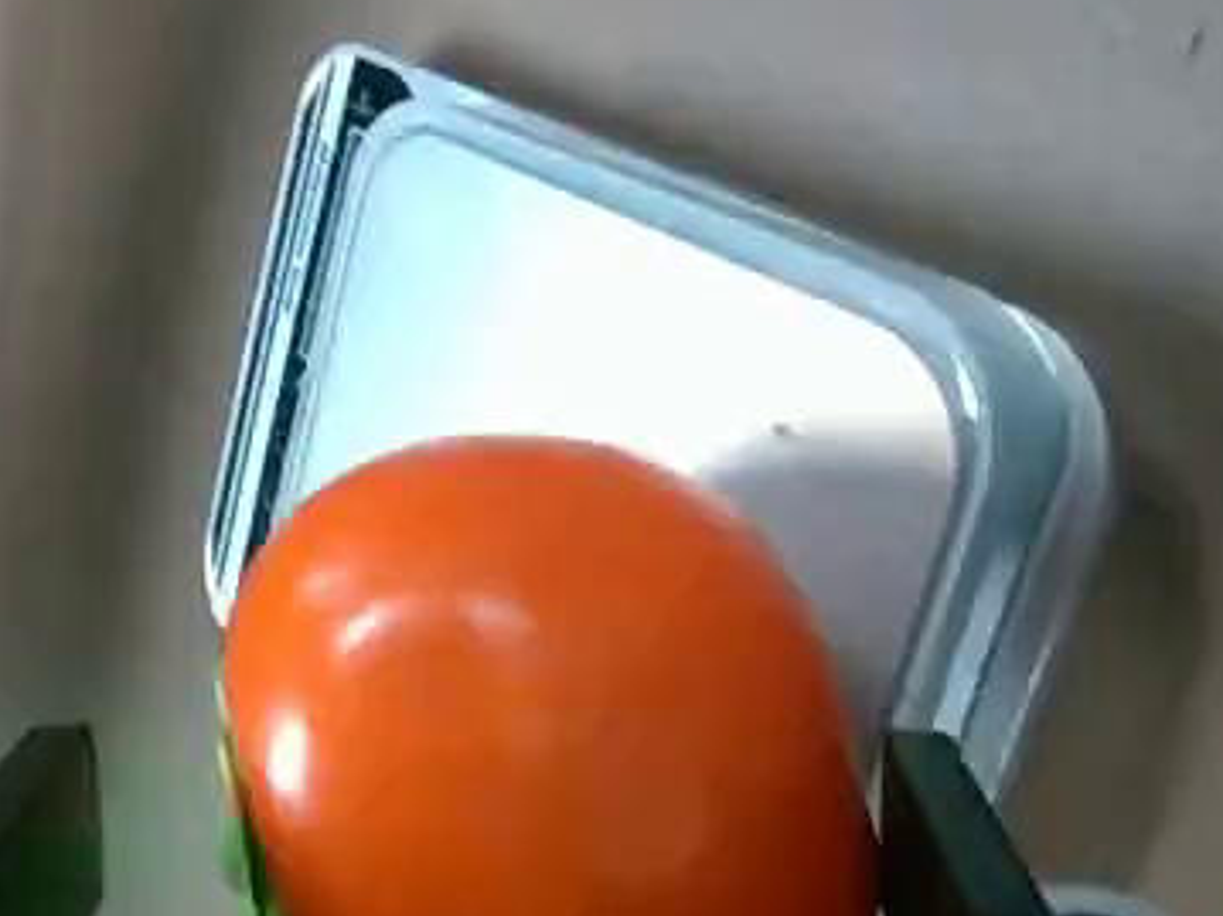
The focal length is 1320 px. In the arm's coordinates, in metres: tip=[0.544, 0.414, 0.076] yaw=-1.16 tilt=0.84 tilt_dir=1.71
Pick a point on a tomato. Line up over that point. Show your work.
Tomato: at (539, 713)
Going straight down, the gripper lands at: (497, 739)
Error right in the image: about 0.028 m
Error up in the image: about 0.012 m
Image right, in the arm's axes = (cos(yaw), sin(yaw)) = (cos(-1.16), sin(-1.16)) = (0.399, -0.917)
Image up, in the arm's axes = (-sin(yaw), cos(yaw)) = (0.917, 0.399)
Move = error right * image right + error up * image up = 0.028 * (0.399, -0.917) + 0.012 * (0.917, 0.399) = (0.022, -0.021) m
Target = tip + move = (0.544, 0.414) + (0.022, -0.021) = (0.566, 0.393) m
Length of the move = sqrt(0.022^2 + (-0.021)^2) = 0.030 m
Lined up already (within 0.02 m)? 0.030 >= 0.02, so no
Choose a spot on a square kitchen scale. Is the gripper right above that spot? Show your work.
Square kitchen scale: at (478, 270)
Going straight down, the gripper lands at: (497, 739)
Error right in the image: about -0.053 m
Error up in the image: about 0.062 m
Image right, in the arm's axes = (cos(yaw), sin(yaw)) = (cos(-1.16), sin(-1.16)) = (0.399, -0.917)
Image up, in the arm's axes = (-sin(yaw), cos(yaw)) = (0.917, 0.399)
Move = error right * image right + error up * image up = -0.053 * (0.399, -0.917) + 0.062 * (0.917, 0.399) = (0.036, 0.073) m
Target = tip + move = (0.544, 0.414) + (0.036, 0.073) = (0.580, 0.487) m
Length of the move = sqrt(0.036^2 + 0.073^2) = 0.081 m
Lined up (within 0.02 m)? 0.081 >= 0.02, so no
